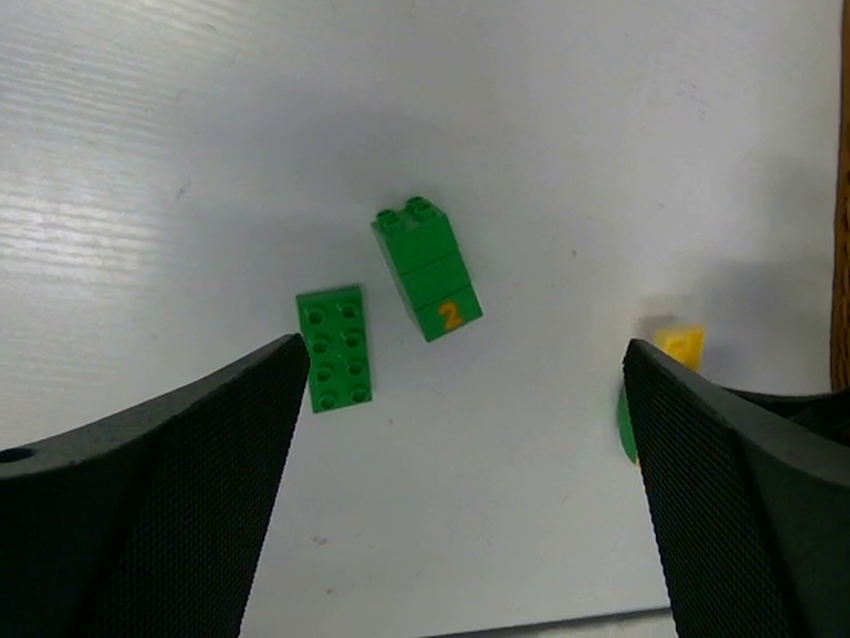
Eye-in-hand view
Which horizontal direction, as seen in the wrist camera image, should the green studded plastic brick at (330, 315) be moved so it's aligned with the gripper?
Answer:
right
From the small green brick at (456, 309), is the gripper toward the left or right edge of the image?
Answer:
right
